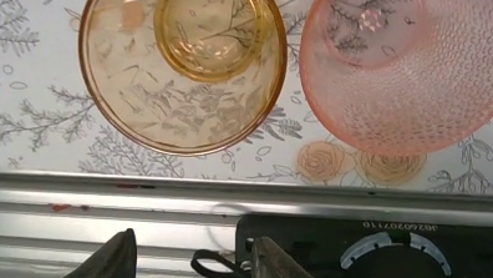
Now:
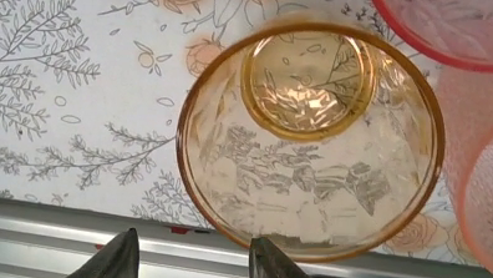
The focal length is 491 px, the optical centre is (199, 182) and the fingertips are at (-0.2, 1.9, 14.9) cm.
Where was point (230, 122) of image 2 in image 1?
[154, 73]
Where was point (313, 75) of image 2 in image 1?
[216, 23]
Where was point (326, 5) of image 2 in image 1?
out of view
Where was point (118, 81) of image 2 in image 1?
[55, 46]
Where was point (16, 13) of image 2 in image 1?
out of view
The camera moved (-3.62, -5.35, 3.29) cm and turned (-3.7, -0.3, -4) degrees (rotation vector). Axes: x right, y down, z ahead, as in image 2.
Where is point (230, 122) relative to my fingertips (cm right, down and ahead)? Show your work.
Same point in image 1: (154, 73)
Lens distortion: small
Corrected for the turn = (154, 73) rotated by (3.7, 0.3, 4) degrees = (165, 36)
Parallax in y = 36 - 122 = -86 px
Pixels from centre = 36 - 182 = -146 px
Depth = (focal length * move down - pixels from centre * move ahead) / parallax = (491 * (-5.35) - (-146) * 3.29) / (-86) = (-2626.85 - (-480.34)) / (-86) = -2146.51 / (-86) = 25.0 cm
Right of the camera = (x - centre x) * depth / focal length = (230 - 199) * 25.0 / 491 = 1.6 cm
Down from the camera = (y - centre y) * depth / focal length = (122 - 182) * 25.0 / 491 = -3.1 cm
Offset = (right, down, depth) - fingertips = (1.6, -3.1, 25.0) - (-0.2, 1.9, 14.9) = (1.8, -5.0, 10.1) cm
If I closed now, would that point be between the fingertips? no
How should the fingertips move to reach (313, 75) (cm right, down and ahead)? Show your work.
Same point in image 1: (216, 23)
Lens distortion: small
Corrected for the turn = (216, 23) rotated by (3.7, 0.3, 4) degrees = (231, -11)
Parallax in y = -11 - 75 = -86 px
Pixels from centre = -11 - 182 = -193 px
Depth = (focal length * move down - pixels from centre * move ahead) / parallax = (491 * (-5.35) - (-193) * 3.29) / (-86) = (-2626.85 - (-634.97)) / (-86) = -1991.88 / (-86) = 23.2 cm
Right of the camera = (x - centre x) * depth / focal length = (313 - 199) * 23.2 / 491 = 5.4 cm
Down from the camera = (y - centre y) * depth / focal length = (75 - 182) * 23.2 / 491 = -5.1 cm
Offset = (right, down, depth) - fingertips = (5.4, -5.1, 23.2) - (-0.2, 1.9, 14.9) = (5.6, -7.0, 8.3) cm
If I closed now, would that point be between the fingertips? no
